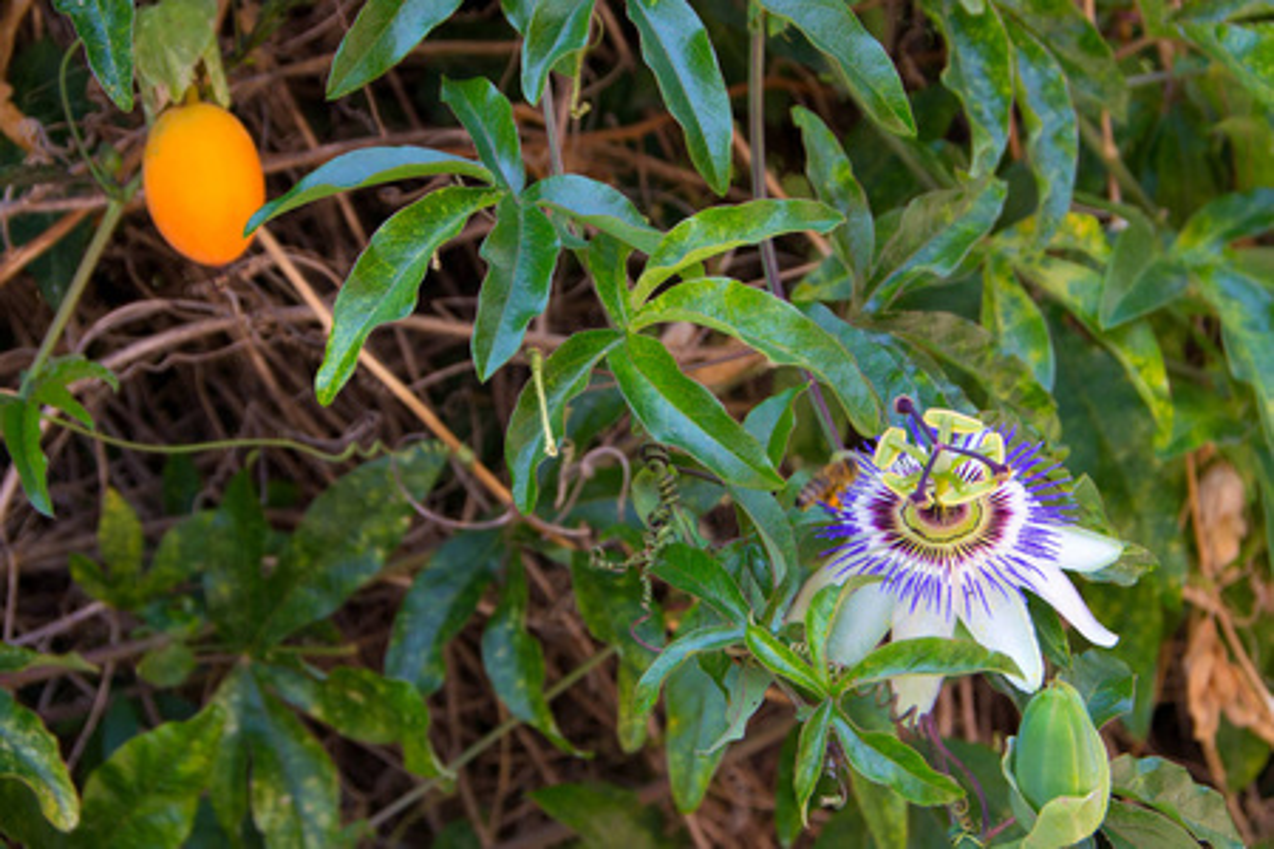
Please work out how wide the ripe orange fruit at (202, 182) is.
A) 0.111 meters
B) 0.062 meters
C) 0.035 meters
C

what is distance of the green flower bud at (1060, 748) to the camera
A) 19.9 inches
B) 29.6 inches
A

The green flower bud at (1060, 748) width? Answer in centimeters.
2.2 centimeters

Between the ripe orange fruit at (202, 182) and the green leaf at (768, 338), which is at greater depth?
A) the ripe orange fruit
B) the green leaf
A

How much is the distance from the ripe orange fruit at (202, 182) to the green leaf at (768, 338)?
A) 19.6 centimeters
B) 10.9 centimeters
A

